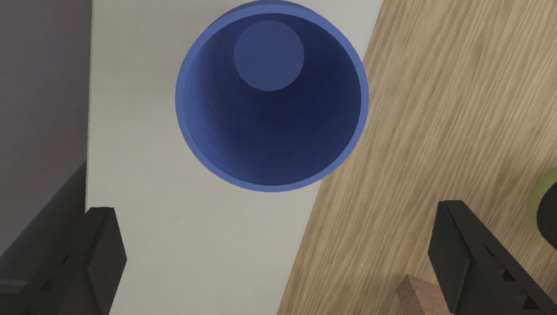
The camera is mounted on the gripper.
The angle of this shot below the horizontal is 68 degrees.
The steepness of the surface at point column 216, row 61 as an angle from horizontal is 77 degrees.
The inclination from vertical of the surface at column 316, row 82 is 14 degrees.
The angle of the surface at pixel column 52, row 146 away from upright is 0 degrees.
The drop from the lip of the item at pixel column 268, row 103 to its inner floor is 118 millimeters.
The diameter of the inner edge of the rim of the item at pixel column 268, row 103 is 81 millimeters.
